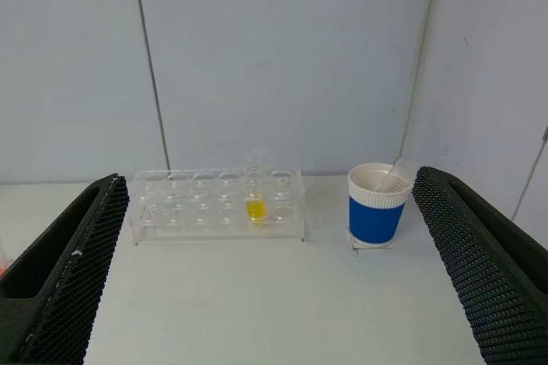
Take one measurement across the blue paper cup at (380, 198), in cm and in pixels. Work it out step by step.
Physical size ≈ 10.8 cm
Edges: (380, 163), (380, 247)
Size in pixels = 247 - 163 = 84 px
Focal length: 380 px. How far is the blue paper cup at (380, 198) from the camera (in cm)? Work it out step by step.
Depth = focal length · physical size / size in pixels = 380 · 10.8 / 84 = 48.9 cm
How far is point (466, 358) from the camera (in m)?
0.355
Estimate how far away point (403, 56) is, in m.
0.560
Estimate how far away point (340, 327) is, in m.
0.391
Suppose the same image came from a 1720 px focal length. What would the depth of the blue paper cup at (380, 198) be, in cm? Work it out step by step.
Depth = focal length · physical size / size in pixels = 1720 · 10.8 / 84 = 221.1 cm
